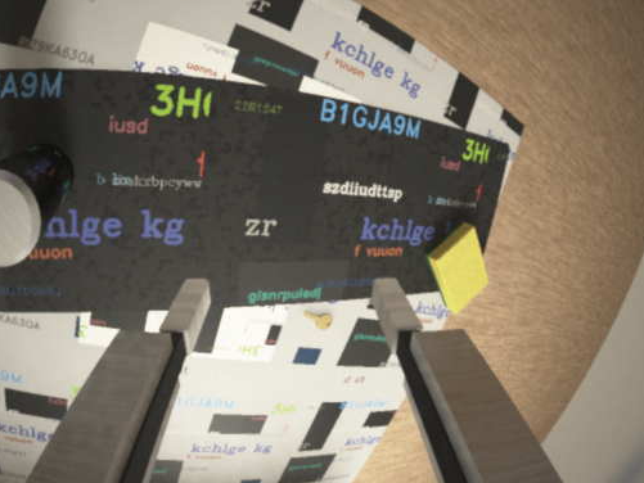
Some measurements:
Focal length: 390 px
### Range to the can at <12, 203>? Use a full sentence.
The estimated depth of the can at <12, 203> from the camera is 5.8 in.

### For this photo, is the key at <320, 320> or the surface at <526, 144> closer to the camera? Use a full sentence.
From the camera's viewpoint, the closer of the key at <320, 320> and the surface at <526, 144> is the key at <320, 320>.

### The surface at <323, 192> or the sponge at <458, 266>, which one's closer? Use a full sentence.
Between the sponge at <458, 266> and the surface at <323, 192>, the lens is nearest to the surface at <323, 192>.

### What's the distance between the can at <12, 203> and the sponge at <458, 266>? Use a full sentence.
The distance of the can at <12, 203> from the sponge at <458, 266> is about 18.3 in.

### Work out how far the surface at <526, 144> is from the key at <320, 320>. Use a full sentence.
The surface at <526, 144> and the key at <320, 320> sit about 64.5 in from each other.

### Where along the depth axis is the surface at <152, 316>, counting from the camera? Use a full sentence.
The z-distance from the camera to the surface at <152, 316> is 13.5 in.

